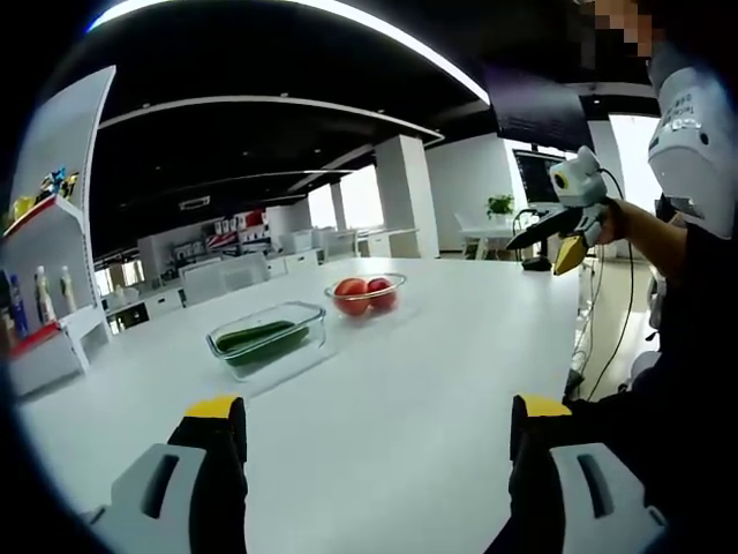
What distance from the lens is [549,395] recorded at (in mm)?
186

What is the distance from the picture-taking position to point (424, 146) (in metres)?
4.698

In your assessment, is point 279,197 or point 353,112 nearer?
point 353,112

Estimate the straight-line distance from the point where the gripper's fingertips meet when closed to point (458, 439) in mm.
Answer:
127

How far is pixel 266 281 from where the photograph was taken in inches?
46.24

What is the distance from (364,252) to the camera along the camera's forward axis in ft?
10.602

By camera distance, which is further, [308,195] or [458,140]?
[308,195]

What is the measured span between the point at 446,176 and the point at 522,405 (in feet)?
17.652

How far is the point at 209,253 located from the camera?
5.600 metres

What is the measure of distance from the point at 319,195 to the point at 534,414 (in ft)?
20.735

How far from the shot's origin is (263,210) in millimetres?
6113

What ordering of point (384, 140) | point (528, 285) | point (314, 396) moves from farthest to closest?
point (384, 140)
point (528, 285)
point (314, 396)

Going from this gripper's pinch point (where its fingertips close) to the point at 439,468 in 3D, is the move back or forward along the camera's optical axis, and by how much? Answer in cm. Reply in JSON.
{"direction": "forward", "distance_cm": 2.4}

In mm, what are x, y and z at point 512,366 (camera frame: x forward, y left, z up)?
(252, -166, -105)

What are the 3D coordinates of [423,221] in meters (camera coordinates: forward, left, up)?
(4.357, -0.863, 1.094)

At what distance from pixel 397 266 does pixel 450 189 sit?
4.514m

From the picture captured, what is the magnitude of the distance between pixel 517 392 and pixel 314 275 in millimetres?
961

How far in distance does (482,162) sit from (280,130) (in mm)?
3770

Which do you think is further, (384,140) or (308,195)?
(308,195)

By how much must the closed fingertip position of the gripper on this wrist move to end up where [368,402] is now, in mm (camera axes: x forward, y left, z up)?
(123, 7, -85)

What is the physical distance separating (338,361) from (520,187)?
4725 millimetres

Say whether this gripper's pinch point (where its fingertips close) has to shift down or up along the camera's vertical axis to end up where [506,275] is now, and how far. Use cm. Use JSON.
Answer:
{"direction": "up", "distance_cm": 6.5}

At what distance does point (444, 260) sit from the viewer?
920 millimetres

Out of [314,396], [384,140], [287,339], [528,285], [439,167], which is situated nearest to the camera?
[314,396]

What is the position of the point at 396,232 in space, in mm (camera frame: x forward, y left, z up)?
(3682, -292, 731)

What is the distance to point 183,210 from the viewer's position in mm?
4803

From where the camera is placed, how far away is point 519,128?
24.44 inches
